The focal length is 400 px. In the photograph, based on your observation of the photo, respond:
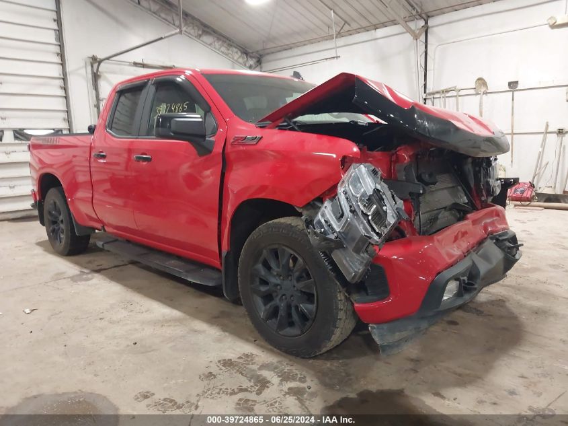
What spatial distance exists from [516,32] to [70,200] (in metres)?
8.57

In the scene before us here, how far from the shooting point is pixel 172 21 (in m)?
10.8

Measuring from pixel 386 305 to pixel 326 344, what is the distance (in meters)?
0.43

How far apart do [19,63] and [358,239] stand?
892cm

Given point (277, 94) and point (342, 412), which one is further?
point (277, 94)

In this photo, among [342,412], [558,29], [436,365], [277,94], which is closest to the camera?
[342,412]

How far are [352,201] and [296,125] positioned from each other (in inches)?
32.9

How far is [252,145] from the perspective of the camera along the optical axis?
7.55ft

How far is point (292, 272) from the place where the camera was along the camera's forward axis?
2211 mm

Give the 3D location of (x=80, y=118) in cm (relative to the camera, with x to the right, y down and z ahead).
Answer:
(-467, -218, 917)

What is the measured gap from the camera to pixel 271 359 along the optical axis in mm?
2320

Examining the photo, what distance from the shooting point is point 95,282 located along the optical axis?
12.2 ft

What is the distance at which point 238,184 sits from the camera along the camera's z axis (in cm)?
236

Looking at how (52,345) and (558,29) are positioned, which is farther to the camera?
(558,29)

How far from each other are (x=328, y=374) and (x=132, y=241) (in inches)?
95.6

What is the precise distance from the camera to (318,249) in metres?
1.85

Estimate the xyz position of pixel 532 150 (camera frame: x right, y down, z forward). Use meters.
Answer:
(5.12, -1.29, 8.24)

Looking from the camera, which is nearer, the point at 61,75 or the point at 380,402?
the point at 380,402

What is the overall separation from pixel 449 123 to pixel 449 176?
0.64 m

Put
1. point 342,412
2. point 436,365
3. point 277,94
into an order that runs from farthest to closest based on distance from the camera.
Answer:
point 277,94
point 436,365
point 342,412

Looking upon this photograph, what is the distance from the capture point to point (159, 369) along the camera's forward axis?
2256 mm

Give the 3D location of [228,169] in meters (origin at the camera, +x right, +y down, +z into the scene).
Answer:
(-0.34, -0.26, 2.43)

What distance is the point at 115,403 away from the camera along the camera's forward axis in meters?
1.97
